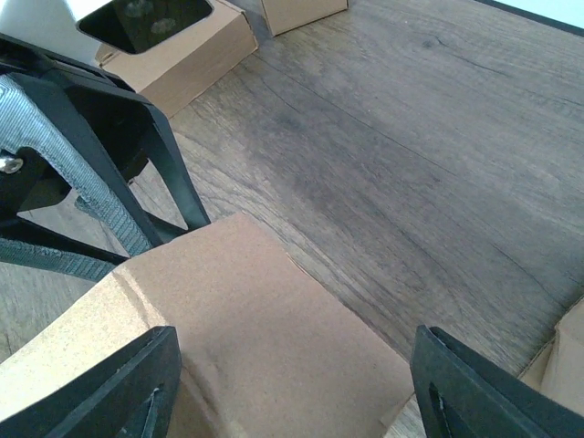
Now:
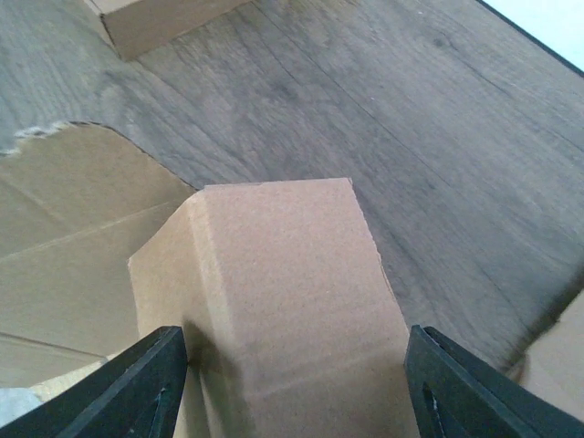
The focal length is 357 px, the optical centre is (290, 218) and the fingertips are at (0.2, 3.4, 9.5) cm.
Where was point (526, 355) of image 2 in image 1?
[556, 330]
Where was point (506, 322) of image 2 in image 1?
[534, 300]
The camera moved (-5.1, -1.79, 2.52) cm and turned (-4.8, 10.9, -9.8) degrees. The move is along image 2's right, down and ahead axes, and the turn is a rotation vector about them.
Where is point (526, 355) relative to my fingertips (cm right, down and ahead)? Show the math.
Match in image 1: (556, 330)
Lens distortion: small
With the camera's turn undone = (556, 330) rotated by (4.8, -10.9, 9.8) degrees = (441, 321)
Shift in x = 441 - 526 = -85 px
Pixels from centre = 441 - 290 = 151 px
Depth = (focal length * move right - pixels from centre * move ahead) / shift = (357 * (-5.1) - 151 * 2.52) / (-85) = (-1820.7 - 380.52) / (-85) = -2201.22 / (-85) = 25.9 cm
Right of the camera: about 17.3 cm
Down from the camera: about 10.0 cm
From the fingertips = (right, down, depth) - fingertips = (17.3, 10.0, 25.9) - (0.2, 3.4, 9.5) = (17.1, 6.6, 16.4) cm
Between the fingers? no
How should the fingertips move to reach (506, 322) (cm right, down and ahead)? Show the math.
Match in image 1: (534, 300)
Lens distortion: small
With the camera's turn undone = (534, 300) rotated by (4.8, -10.9, 9.8) degrees = (429, 293)
Shift in x = 429 - 506 = -77 px
Pixels from centre = 429 - 290 = 139 px
Depth = (focal length * move right - pixels from centre * move ahead) / shift = (357 * (-5.1) - 139 * 2.52) / (-77) = (-1820.7 - 350.28) / (-77) = -2170.98 / (-77) = 28.2 cm
Right of the camera: about 17.3 cm
Down from the camera: about 8.3 cm
From the fingertips = (right, down, depth) - fingertips = (17.3, 8.3, 28.2) - (0.2, 3.4, 9.5) = (17.1, 4.9, 18.7) cm
Between the fingers? no
